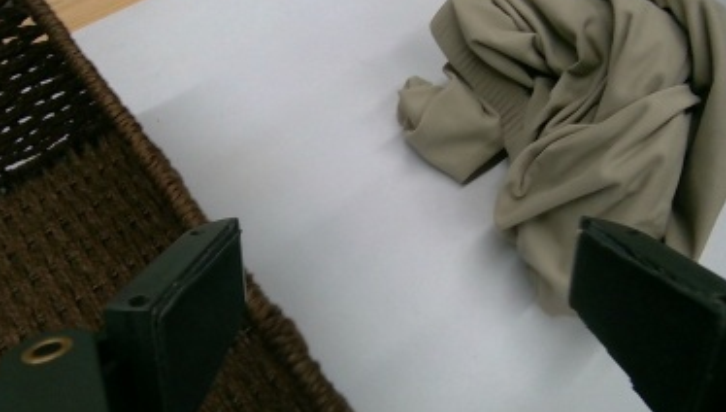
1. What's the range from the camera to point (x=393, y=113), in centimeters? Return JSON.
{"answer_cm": 31.2}
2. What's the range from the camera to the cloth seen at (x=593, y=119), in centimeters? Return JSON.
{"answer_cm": 20.9}
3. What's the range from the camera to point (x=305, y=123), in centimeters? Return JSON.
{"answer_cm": 30.6}
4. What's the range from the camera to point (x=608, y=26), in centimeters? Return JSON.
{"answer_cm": 21.6}
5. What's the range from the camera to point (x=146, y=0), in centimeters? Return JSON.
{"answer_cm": 37.1}
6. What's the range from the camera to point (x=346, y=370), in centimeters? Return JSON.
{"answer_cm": 22.5}
